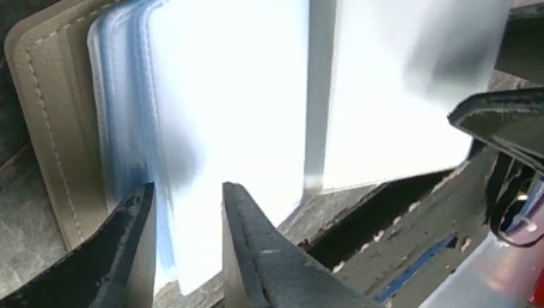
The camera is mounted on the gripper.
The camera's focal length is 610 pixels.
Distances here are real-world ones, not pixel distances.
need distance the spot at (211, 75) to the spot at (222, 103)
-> 0.4 inches
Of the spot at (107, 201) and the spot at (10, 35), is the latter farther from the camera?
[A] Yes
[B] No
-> [B]
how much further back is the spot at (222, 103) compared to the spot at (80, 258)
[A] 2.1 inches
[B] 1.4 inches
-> [A]
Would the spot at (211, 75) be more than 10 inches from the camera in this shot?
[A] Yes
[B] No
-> [B]
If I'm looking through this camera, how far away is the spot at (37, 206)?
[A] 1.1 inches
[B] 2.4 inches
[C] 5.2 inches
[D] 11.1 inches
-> [C]
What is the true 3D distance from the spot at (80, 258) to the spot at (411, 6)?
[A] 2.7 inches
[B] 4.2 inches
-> [B]
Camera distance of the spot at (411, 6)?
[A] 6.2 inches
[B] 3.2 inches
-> [A]
